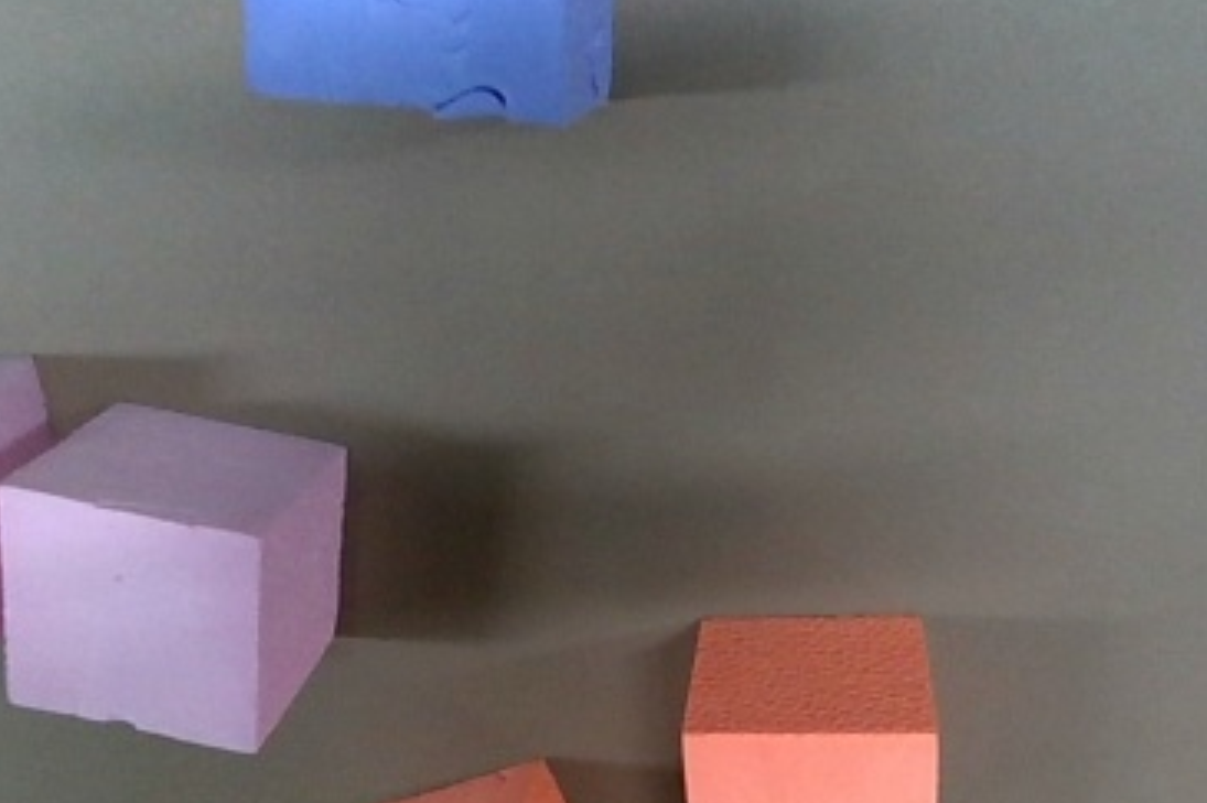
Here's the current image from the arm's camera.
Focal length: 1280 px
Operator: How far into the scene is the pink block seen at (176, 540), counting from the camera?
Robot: 0.29 meters
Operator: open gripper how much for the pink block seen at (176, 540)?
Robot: 0.08 meters
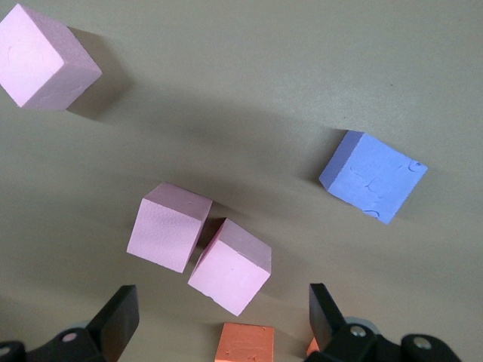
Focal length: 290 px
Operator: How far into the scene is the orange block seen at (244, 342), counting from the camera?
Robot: 0.33 meters
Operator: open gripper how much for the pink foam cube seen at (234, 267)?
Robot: 0.06 meters
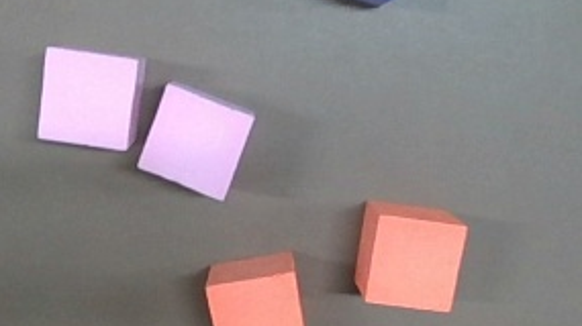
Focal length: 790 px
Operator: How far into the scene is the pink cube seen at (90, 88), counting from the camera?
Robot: 0.51 meters
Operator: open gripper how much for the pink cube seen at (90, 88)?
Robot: 0.06 meters
